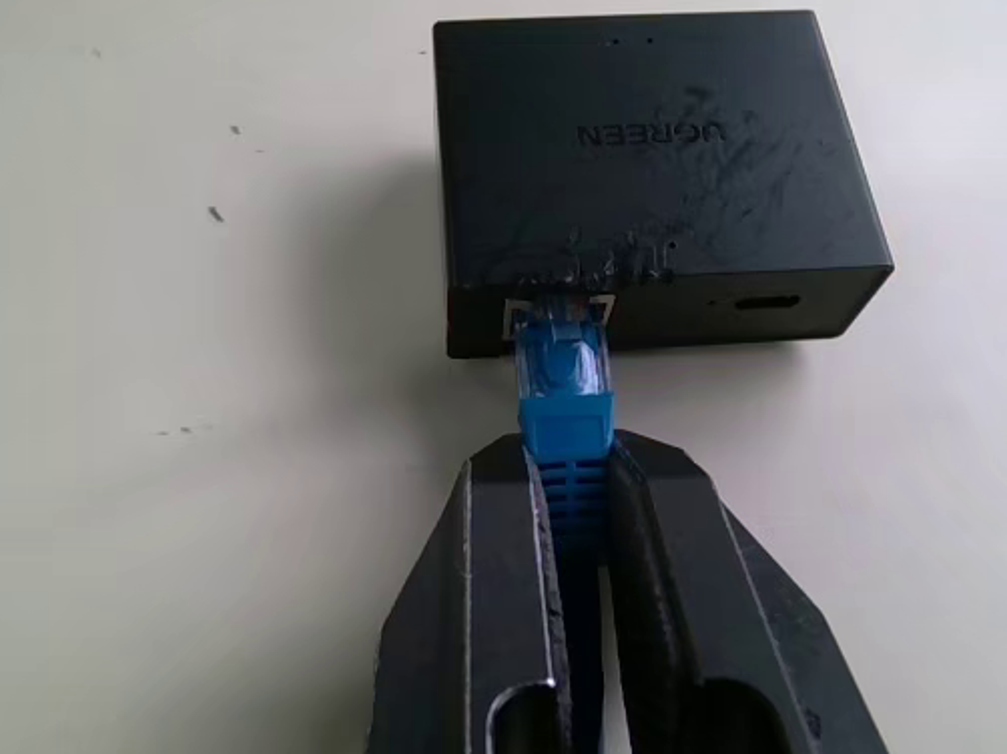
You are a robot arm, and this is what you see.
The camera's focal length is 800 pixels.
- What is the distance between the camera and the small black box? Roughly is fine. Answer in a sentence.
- I'd estimate 10 cm.
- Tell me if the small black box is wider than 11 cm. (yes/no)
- No.
